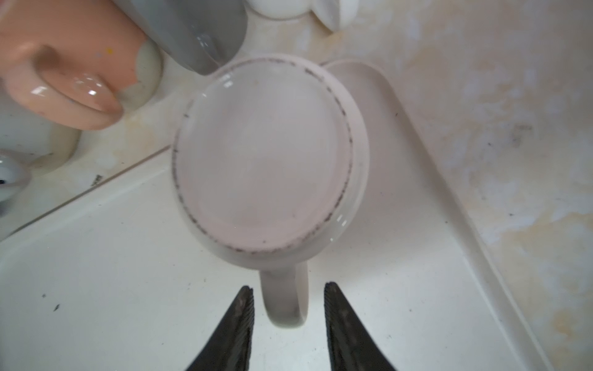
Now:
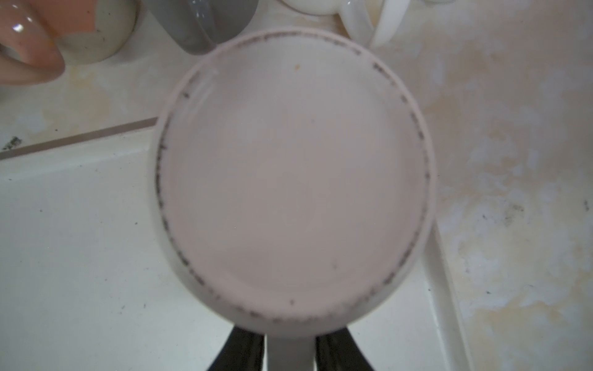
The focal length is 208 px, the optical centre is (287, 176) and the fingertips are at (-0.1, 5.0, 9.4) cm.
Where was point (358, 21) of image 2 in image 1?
[329, 11]
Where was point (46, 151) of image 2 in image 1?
[119, 177]
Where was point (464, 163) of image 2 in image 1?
[457, 100]
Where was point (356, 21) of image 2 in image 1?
[328, 12]
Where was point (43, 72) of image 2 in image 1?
[111, 115]
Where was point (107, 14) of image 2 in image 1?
[143, 68]
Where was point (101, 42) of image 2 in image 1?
[142, 89]
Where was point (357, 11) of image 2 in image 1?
[327, 3]
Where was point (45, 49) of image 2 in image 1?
[110, 100]
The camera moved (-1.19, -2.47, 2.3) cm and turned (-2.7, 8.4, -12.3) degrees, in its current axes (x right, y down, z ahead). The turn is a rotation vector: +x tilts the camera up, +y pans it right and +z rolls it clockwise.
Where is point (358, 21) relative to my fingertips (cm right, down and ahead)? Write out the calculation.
Same point in image 1: (329, 11)
Lens distortion: small, but non-square pixels can throw off triangulation
Depth by eye ≈ 12.8 cm
Right of the camera ≈ 4.4 cm
Down from the camera ≈ -8.9 cm
From the fingertips = (right, down, depth) - fingertips = (4.4, -8.9, 12.8) - (-0.1, 5.0, 9.4) = (4.5, -13.9, 3.4) cm
If I closed now, would that point be between the fingertips? no
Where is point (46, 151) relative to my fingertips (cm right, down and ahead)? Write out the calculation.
Same point in image 1: (119, 177)
Lens distortion: small, but non-square pixels can throw off triangulation
Depth by eye ≈ 12.7 cm
Right of the camera ≈ -14.8 cm
Down from the camera ≈ -1.4 cm
From the fingertips = (right, down, depth) - fingertips = (-14.8, -1.4, 12.7) - (-0.1, 5.0, 9.4) = (-14.7, -6.4, 3.3) cm
If I closed now, would that point be between the fingertips? no
